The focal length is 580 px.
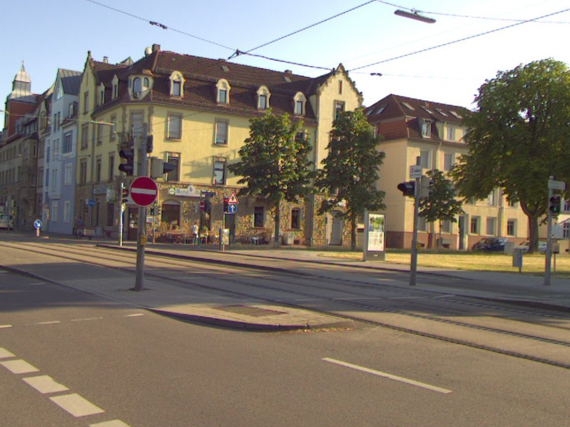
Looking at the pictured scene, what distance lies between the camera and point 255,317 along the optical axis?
807 centimetres

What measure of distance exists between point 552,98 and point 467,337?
156 ft

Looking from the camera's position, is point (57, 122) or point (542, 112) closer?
point (542, 112)

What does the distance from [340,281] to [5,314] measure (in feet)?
30.1

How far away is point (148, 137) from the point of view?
158 feet

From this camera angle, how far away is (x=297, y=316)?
829 centimetres

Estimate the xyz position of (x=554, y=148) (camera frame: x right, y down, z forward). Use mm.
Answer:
(20599, -4878, 49820)

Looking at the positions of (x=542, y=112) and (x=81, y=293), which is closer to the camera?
(x=81, y=293)

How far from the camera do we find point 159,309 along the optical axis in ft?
29.2

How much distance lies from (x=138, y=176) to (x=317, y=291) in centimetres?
439

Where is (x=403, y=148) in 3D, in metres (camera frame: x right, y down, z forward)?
(12.13, -6.57, 65.09)

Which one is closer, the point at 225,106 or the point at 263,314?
the point at 263,314

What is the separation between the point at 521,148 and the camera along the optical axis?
5192cm

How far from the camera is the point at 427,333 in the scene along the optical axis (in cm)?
814

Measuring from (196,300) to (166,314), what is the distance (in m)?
1.23

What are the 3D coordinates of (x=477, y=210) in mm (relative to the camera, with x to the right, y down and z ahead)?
(21512, -278, 71729)

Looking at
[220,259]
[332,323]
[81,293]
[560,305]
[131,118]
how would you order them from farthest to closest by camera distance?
[131,118], [220,259], [560,305], [81,293], [332,323]

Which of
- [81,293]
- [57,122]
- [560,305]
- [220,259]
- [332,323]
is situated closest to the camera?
[332,323]

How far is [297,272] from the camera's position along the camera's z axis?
17.7 metres

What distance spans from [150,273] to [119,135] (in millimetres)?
36983

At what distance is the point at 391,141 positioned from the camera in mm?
66449

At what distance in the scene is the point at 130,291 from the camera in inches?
437

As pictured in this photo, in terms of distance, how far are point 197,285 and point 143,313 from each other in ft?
12.2
